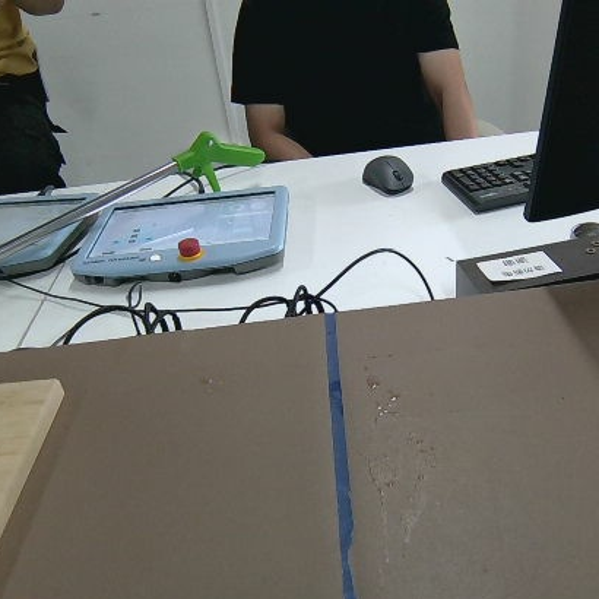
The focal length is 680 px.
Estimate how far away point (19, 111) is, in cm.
141.3
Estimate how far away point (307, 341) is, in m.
0.611
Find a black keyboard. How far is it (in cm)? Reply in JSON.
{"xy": [485, 186], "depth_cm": 104.5}
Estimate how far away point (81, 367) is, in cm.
60.8
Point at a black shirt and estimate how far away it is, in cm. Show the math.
Pixel: (336, 62)
Edge pixels: (233, 77), (421, 77)
Apparent size = 421 - 233 = 188 px
Physical size ~ 42.0 cm
Distance = focal length * physical size / apparent size = 680 * 42.0 / 188 = 151.9 cm
